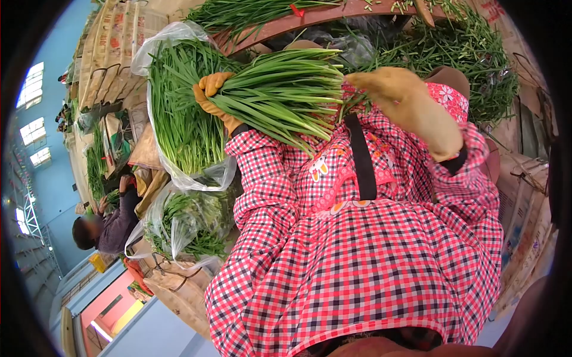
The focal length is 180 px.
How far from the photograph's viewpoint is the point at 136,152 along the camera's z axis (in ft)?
2.950

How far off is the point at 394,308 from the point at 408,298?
0.013m

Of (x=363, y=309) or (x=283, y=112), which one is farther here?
(x=283, y=112)

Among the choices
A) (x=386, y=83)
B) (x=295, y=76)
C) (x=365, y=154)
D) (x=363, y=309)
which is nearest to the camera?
(x=363, y=309)

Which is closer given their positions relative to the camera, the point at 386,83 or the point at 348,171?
the point at 386,83

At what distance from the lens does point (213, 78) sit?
295 mm

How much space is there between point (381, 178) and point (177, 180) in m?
0.588

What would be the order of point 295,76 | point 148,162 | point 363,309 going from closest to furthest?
point 363,309
point 295,76
point 148,162

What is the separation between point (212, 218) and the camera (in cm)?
60.7

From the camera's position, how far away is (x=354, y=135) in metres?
0.329

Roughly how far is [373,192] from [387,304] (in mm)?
213

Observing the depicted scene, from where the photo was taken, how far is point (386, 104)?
19.9 centimetres

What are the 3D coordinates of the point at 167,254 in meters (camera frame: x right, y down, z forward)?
(-0.553, 0.336, 0.687)

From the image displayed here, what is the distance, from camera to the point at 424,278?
10.4cm

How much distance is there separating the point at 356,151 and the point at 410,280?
0.252 metres

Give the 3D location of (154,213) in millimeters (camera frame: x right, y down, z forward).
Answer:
(-604, 142, 685)

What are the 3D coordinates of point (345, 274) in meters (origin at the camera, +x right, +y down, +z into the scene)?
(0.055, 0.082, 0.144)

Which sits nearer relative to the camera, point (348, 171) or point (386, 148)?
point (348, 171)

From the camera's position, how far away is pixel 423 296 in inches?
3.55

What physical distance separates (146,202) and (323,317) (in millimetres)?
1201

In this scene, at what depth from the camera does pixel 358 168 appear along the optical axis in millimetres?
303

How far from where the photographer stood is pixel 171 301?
816mm

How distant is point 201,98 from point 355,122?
317 millimetres
